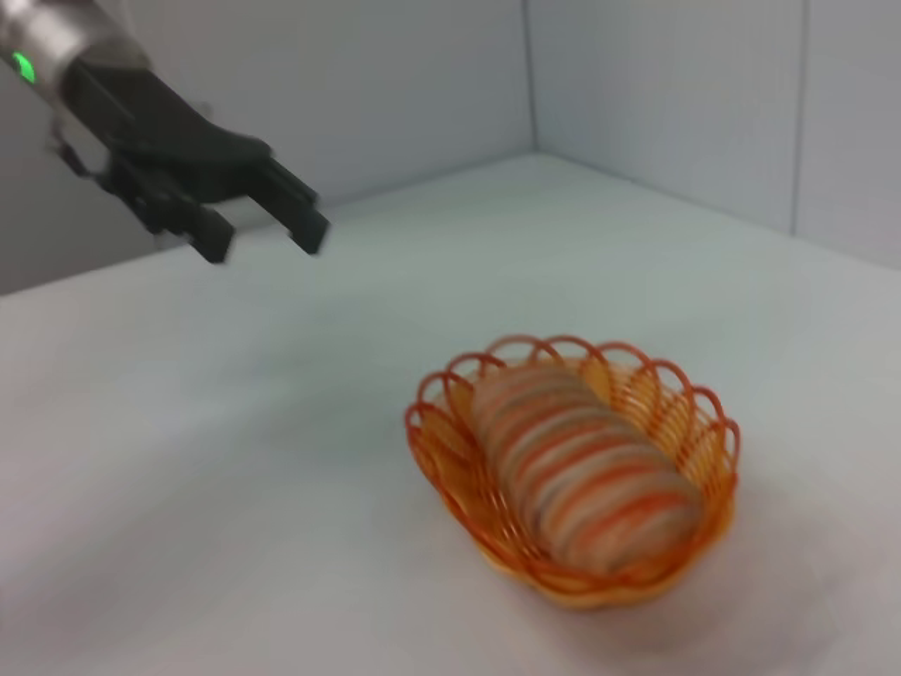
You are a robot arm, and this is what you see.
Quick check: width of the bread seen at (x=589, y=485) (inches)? 2.4 in
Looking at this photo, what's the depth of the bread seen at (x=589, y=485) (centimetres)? 31.8 cm
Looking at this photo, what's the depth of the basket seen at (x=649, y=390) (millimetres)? 413 mm
